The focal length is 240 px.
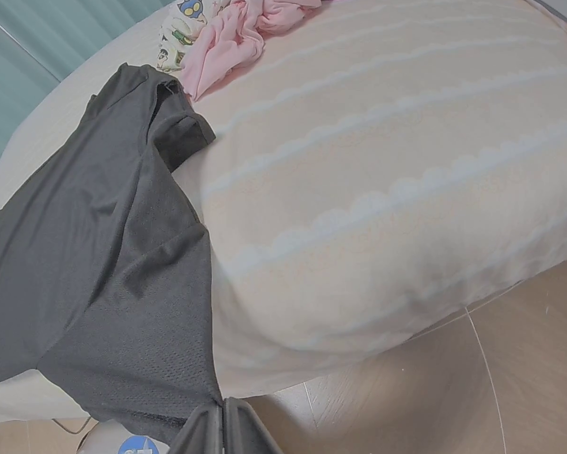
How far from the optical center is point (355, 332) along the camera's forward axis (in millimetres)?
167

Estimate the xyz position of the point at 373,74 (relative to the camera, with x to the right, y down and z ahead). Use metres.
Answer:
(0.097, -0.156, 0.241)

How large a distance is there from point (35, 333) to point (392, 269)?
340 mm

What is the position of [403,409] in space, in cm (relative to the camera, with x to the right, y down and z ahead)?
(26.3, 33.9, 39.8)

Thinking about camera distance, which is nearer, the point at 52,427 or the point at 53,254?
the point at 53,254

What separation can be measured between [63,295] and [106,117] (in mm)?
314

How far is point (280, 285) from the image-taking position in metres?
0.158

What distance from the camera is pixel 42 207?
267 millimetres

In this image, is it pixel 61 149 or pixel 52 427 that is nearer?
pixel 61 149

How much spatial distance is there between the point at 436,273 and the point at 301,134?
14.8cm

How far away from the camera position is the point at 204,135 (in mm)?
227

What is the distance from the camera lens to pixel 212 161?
0.221 meters

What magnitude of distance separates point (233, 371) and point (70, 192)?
324 millimetres

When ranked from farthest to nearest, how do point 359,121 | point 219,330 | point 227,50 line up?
1. point 227,50
2. point 359,121
3. point 219,330

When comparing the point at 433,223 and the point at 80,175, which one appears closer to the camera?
the point at 433,223

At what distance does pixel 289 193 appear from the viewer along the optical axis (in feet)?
0.607

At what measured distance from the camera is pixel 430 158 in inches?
7.16

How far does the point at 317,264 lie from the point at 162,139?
0.173 metres

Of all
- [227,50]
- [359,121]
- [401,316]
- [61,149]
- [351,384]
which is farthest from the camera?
[351,384]

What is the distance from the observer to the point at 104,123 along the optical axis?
33.1 cm

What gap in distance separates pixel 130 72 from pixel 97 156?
22.0cm

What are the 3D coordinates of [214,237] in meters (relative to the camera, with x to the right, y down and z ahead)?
(-0.051, 0.007, 0.178)

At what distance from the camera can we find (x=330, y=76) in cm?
25.1
